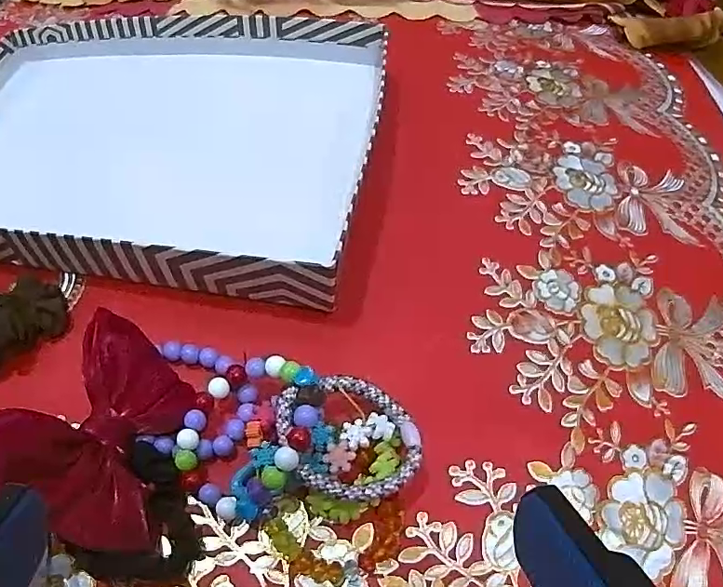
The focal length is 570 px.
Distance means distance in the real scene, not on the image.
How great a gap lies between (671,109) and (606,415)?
30.2 cm

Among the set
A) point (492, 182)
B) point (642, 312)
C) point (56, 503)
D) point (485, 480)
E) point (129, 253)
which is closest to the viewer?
point (56, 503)

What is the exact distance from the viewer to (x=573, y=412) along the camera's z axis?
0.26 m

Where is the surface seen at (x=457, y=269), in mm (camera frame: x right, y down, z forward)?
(52, -13, 305)

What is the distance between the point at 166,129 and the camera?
0.36 metres

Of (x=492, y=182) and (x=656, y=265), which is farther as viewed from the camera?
(x=492, y=182)

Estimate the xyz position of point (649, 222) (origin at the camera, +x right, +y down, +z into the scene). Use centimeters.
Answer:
(18.6, -4.7, 33.5)

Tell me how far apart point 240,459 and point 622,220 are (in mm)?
266

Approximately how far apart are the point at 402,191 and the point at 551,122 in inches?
5.54

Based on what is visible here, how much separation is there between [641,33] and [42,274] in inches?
21.24

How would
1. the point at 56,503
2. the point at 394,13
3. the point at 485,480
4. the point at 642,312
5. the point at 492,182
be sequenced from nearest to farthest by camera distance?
1. the point at 56,503
2. the point at 485,480
3. the point at 642,312
4. the point at 492,182
5. the point at 394,13

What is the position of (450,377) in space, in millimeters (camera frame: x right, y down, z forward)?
(43, 39, 267)

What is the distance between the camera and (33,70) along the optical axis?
41.6 cm

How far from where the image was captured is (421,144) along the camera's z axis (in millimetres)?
365

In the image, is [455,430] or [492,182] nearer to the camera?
[455,430]

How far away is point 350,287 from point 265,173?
0.10 metres

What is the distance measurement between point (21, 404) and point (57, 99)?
265 mm

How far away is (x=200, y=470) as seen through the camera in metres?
0.23

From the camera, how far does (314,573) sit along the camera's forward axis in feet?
0.69

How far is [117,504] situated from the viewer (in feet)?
0.66

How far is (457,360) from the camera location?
0.897 ft

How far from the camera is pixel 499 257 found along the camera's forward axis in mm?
312

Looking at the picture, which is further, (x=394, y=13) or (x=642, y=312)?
(x=394, y=13)
